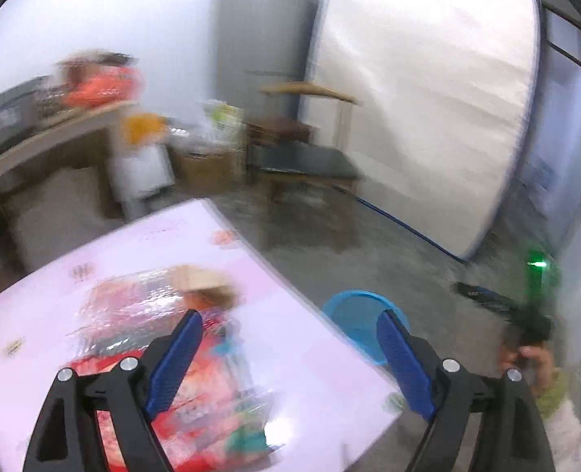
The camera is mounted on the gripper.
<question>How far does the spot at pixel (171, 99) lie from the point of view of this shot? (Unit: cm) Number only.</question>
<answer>166</answer>
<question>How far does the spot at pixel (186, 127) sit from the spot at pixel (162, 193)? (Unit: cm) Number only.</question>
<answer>51</answer>
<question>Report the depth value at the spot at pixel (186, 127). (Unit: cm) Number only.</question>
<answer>156</answer>
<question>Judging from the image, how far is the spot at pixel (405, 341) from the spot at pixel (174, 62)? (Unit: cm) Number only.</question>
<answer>221</answer>
